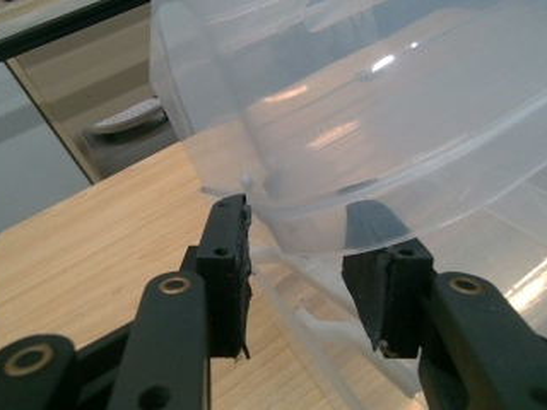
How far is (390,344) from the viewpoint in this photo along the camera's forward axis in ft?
0.28

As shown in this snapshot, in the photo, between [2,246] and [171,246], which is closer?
[171,246]

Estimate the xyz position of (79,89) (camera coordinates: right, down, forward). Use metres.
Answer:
(-0.675, -0.402, 1.250)

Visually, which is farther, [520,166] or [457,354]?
[520,166]

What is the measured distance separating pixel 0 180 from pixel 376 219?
1.49m

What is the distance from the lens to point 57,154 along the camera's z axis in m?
1.28

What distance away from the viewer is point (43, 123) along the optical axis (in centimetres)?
121.0

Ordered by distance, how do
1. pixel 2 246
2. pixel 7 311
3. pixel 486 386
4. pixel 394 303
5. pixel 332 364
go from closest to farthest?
pixel 486 386 < pixel 394 303 < pixel 332 364 < pixel 7 311 < pixel 2 246

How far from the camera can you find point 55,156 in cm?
127.7

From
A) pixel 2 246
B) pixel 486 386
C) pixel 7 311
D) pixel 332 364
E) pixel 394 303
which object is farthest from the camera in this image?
pixel 2 246

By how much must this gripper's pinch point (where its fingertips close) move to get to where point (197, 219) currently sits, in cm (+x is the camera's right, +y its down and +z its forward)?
(-8.6, 0.9, 27.6)

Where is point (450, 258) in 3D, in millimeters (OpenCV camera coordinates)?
(137, 42, 293)

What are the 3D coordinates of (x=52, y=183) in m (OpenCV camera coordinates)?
(-0.811, -0.079, 1.315)

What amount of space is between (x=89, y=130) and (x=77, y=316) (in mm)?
1762

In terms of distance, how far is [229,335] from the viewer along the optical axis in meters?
0.08

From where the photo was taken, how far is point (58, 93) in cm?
122.1

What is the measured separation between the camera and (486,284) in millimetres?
73

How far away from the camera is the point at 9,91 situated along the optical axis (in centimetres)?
111.7

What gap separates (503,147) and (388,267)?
4.5 centimetres

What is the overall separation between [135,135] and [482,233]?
1.83 meters

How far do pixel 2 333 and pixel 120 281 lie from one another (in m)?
0.12

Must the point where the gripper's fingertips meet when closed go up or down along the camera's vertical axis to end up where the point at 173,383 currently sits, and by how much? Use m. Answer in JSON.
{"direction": "down", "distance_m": 0.018}

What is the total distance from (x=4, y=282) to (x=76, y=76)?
106.5cm

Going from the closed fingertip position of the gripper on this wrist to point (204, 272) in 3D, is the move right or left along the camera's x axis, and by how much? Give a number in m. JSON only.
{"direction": "left", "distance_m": 0.020}

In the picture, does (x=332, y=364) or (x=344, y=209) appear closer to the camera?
(x=344, y=209)

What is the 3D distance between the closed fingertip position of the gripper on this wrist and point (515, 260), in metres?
0.24

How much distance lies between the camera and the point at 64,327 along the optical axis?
12.67 inches
